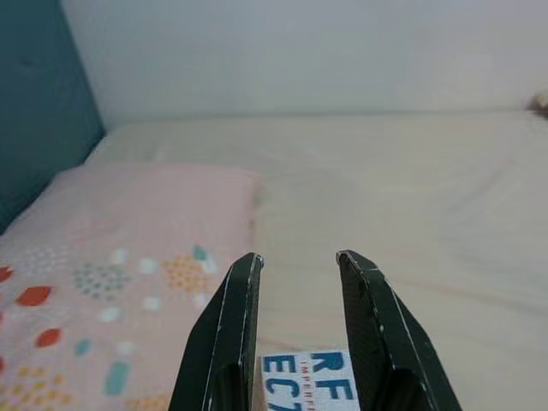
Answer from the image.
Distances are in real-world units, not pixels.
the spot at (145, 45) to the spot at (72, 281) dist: 26.2 inches
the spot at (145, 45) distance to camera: 33.4 inches
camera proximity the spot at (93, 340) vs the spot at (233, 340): the spot at (233, 340)
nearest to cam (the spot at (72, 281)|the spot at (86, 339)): the spot at (86, 339)
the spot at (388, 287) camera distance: 3.4 inches
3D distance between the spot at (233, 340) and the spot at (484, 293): 22.2 inches
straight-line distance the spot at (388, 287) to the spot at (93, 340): 13.5 inches
